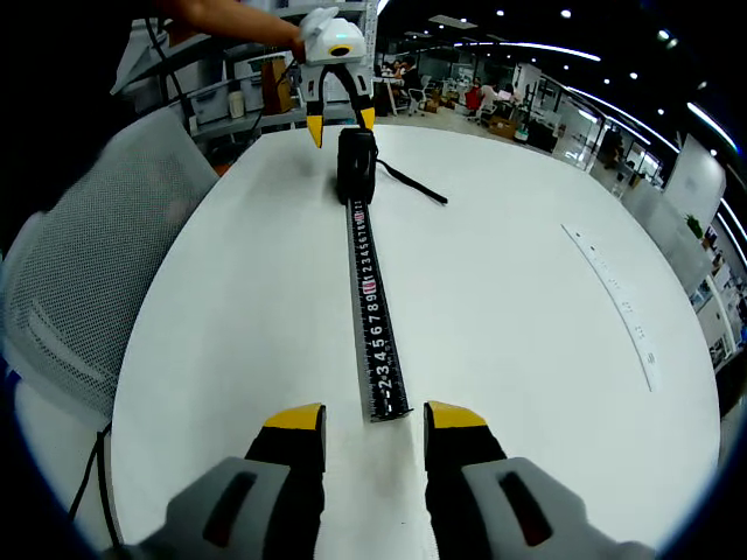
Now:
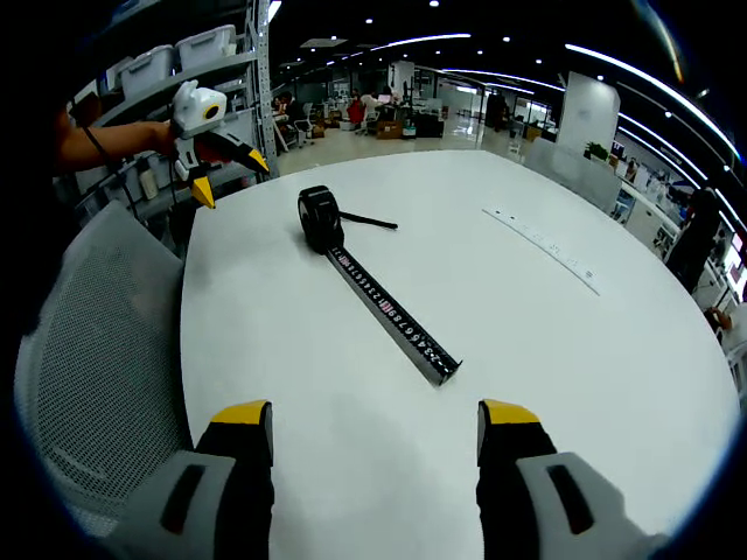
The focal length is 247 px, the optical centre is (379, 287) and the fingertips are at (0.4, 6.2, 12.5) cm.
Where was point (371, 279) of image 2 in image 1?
[372, 247]
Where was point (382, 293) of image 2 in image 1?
[374, 268]
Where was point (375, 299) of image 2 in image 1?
[363, 272]
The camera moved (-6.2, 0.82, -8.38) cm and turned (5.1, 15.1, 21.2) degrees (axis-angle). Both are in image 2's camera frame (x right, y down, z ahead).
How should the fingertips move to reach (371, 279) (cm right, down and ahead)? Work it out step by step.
In image 1: (372, 247)
Lens distortion: small
Corrected for the turn = (372, 247) rotated by (-5.1, -15.1, -21.2) degrees = (296, 285)
Parallax in x = 296 − 371 = -75 px
Pixels from centre = 296 − 379 = -83 px
Depth = (focal length × move right − pixels from centre × move ahead) / parallax = (247 × (-6.2) − (-83) × (-8.38)) / (-75) = (-1531.4 − 695.54) / (-75) = -2226.94 / (-75) = 29.7 cm
Right of the camera = (x − centre x) × depth / focal length = (371 − 379) × 29.7 / 247 = -1.0 cm
Down from the camera = (y − centre y) × depth / focal length = (279 − 287) × 29.7 / 247 = -1.0 cm
Offset = (right, down, depth) − fingertips = (-1.0, -1.0, 29.7) − (0.4, 6.2, 12.5) = (-1.4, -7.2, 17.2) cm
Would the fingertips close on that exact spot? no
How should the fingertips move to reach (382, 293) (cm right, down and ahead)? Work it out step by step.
In image 1: (374, 268)
Lens distortion: small
Corrected for the turn = (374, 268) rotated by (-5.1, -15.1, -21.2) degrees = (306, 305)
Parallax in x = 306 − 382 = -76 px
Pixels from centre = 306 − 379 = -73 px
Depth = (focal length × move right − pixels from centre × move ahead) / parallax = (247 × (-6.2) − (-73) × (-8.38)) / (-76) = (-1531.4 − 611.74) / (-76) = -2143.14 / (-76) = 28.2 cm
Right of the camera = (x − centre x) × depth / focal length = (382 − 379) × 28.2 / 247 = 0.3 cm
Down from the camera = (y − centre y) × depth / focal length = (293 − 287) × 28.2 / 247 = 0.7 cm
Offset = (right, down, depth) − fingertips = (0.3, 0.7, 28.2) − (0.4, 6.2, 12.5) = (-0.1, -5.5, 15.7) cm
Would the fingertips close on that exact spot? no
